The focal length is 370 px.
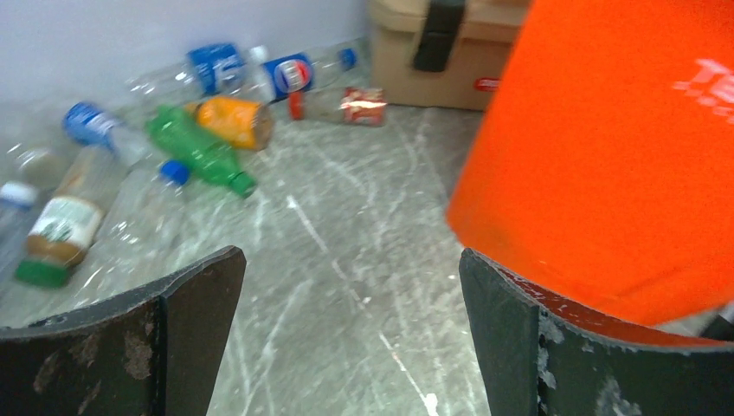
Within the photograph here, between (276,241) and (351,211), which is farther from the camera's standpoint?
(351,211)

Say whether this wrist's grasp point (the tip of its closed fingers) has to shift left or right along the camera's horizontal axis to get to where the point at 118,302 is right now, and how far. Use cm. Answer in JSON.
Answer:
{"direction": "left", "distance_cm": 5.4}

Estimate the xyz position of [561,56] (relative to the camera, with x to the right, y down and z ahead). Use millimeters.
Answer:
(142, -112, 270)

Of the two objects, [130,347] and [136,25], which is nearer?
[130,347]

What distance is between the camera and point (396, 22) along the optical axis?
0.474 m

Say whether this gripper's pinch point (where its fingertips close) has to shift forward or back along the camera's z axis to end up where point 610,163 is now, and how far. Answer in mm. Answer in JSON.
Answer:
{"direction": "forward", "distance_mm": 127}

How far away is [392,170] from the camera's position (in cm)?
55.2

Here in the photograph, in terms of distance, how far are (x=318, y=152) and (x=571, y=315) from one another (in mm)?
497

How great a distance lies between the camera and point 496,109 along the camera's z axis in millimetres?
349

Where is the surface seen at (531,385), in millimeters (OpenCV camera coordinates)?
(38, 40, 84)

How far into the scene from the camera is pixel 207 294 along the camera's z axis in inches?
4.51

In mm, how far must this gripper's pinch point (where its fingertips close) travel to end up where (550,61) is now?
233

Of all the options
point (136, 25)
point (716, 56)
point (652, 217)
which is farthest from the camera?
point (136, 25)

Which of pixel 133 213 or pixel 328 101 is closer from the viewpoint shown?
pixel 133 213

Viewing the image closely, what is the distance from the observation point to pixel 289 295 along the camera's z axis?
429 mm

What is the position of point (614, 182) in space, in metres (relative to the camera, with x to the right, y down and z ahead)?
(0.188, -0.021, 0.279)

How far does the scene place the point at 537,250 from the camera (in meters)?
0.383

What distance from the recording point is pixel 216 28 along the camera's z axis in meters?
0.567

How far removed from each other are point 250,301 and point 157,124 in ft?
0.859

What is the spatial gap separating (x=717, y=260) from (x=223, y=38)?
25.44 inches

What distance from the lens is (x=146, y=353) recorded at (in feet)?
0.276

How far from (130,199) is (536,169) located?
47.1 cm

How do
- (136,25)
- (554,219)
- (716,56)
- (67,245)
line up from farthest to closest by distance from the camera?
(136,25)
(67,245)
(554,219)
(716,56)

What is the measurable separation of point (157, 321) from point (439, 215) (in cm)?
45.5

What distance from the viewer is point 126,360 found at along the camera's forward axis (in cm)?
7.7

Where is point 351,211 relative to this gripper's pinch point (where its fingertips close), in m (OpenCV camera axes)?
(-0.013, -0.015, 0.353)

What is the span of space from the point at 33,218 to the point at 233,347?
0.267m
